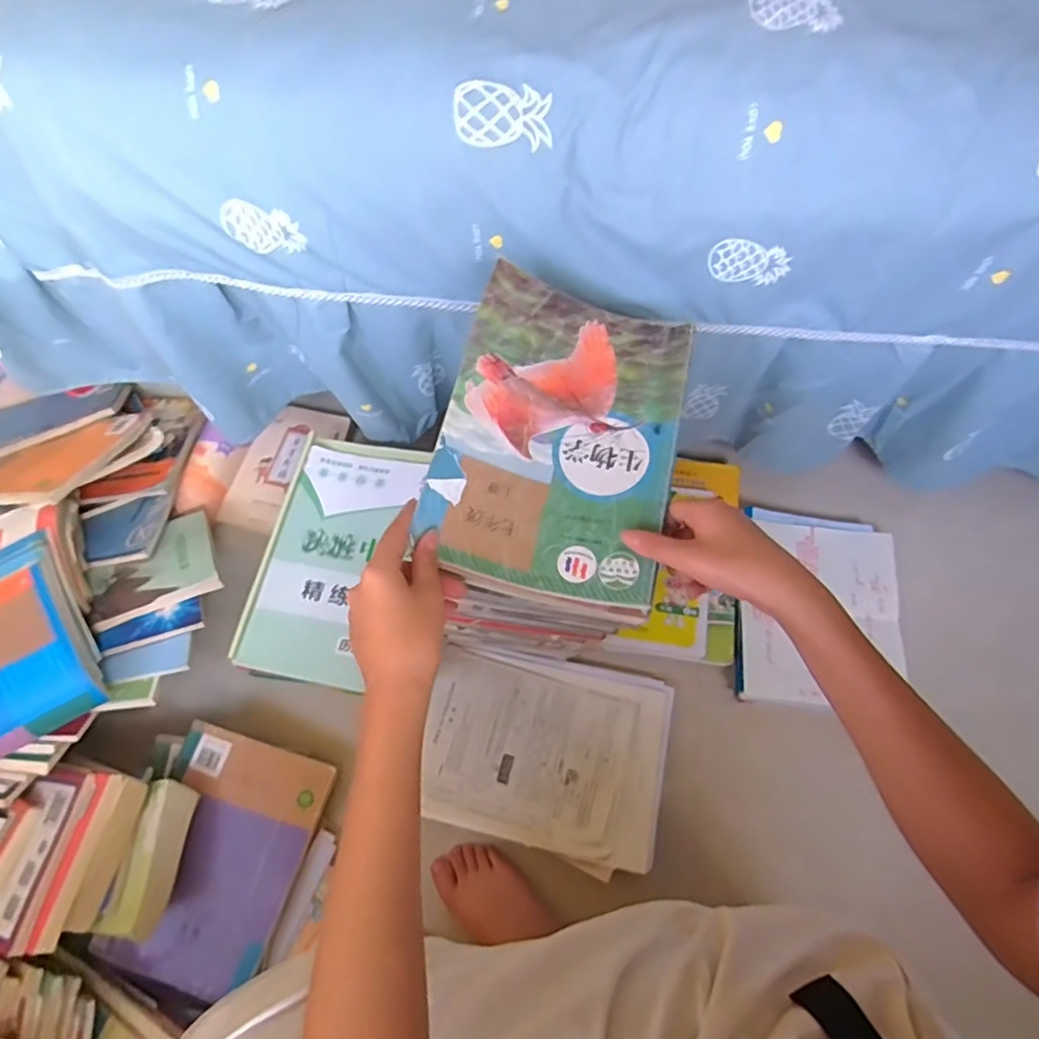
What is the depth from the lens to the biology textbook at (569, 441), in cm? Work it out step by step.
Edges: (608, 311), (516, 596)
True size across the line of sight ≈ 23.7 cm
Size in pixels = √((608 − 516)² + (596 − 311)²) = 299 px
Focal length ≈ 610 px
Depth = focal length × true size ÷ size in pixels = 610 × 23.7 ÷ 299 = 48.4 cm
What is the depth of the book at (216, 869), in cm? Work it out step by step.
Edges: (262, 743), (161, 986)
True size across the line of sight ≈ 30.6 cm
Size in pixels = √((262 − 161)² + (986 − 743)²) = 263 px
Depth = focal length × true size ÷ size in pixels = 610 × 30.6 ÷ 263 = 71.0 cm
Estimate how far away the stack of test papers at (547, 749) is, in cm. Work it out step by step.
Edges: (423, 747), (662, 782)
True size across the line of sight ≈ 29.4 cm
Size in pixels = √((662 − 423)² + (782 − 747)²) = 242 px
Depth = focal length × true size ÷ size in pixels = 610 × 29.4 ÷ 242 = 74.1 cm
